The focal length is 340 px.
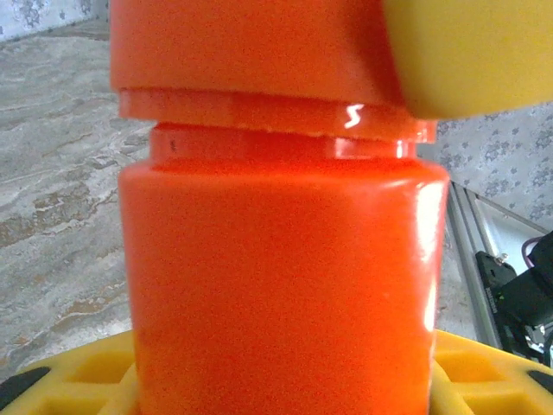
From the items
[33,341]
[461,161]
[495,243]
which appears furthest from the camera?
[461,161]

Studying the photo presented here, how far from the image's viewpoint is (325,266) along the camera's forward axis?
4.6 centimetres

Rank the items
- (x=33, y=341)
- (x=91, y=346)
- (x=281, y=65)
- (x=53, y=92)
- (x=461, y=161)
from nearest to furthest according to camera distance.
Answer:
(x=281, y=65) < (x=91, y=346) < (x=33, y=341) < (x=53, y=92) < (x=461, y=161)

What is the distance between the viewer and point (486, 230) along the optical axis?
623 mm

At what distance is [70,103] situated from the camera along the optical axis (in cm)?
41.6

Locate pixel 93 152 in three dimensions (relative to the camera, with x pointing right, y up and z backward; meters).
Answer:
(-0.209, 0.062, -0.375)

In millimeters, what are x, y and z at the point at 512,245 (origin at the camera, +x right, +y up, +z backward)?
(433, -71, -626)

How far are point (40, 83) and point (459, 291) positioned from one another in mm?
612

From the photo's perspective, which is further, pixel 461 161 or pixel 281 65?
pixel 461 161

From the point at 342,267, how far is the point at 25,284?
29.6 cm

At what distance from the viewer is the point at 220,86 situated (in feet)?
0.141

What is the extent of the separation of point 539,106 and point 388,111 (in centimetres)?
73.2

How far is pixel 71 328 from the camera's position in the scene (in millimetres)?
247

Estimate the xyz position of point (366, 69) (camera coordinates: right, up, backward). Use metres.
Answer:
(0.011, 0.017, -0.041)

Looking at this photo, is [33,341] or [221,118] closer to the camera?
[221,118]

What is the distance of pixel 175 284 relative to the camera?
0.158 ft

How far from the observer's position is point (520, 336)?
0.427 meters

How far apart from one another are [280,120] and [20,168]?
375 millimetres

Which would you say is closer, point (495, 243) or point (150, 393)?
point (150, 393)

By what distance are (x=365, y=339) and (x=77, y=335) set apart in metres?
0.264

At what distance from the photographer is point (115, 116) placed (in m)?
0.433

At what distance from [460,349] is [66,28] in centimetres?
67.5

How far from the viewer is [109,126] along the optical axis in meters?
0.414
